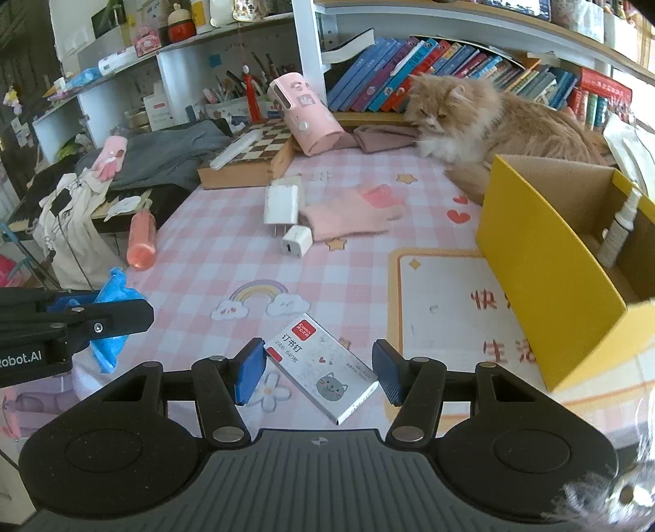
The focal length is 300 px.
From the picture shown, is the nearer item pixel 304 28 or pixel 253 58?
pixel 304 28

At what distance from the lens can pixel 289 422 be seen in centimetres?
22.2

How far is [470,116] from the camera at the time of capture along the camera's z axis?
1.438ft

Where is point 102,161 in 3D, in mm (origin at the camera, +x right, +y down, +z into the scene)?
(-534, -278, 593)

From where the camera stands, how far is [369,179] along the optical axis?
48.4cm

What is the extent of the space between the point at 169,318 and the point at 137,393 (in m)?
0.266

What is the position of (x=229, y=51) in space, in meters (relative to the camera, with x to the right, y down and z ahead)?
(-0.276, -0.698, 0.757)

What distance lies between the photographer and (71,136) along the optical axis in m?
0.925

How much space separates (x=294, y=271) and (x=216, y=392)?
0.276 m

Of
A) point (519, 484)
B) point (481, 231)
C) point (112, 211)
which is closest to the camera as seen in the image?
point (519, 484)

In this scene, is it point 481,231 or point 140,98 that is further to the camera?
point 140,98

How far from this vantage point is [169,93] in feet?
2.178

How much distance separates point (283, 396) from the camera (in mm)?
238

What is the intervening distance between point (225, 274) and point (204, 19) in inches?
25.30

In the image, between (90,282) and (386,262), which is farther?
(90,282)

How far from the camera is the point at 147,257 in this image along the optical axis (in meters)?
0.370

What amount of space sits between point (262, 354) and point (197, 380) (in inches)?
1.83

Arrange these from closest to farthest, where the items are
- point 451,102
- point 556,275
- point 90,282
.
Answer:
1. point 556,275
2. point 451,102
3. point 90,282

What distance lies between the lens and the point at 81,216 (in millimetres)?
528

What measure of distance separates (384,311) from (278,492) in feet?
0.849

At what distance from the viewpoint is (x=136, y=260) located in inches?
14.32

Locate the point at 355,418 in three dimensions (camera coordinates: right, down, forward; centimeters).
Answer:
(3.0, 11.3, 21.8)

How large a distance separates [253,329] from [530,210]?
287 millimetres
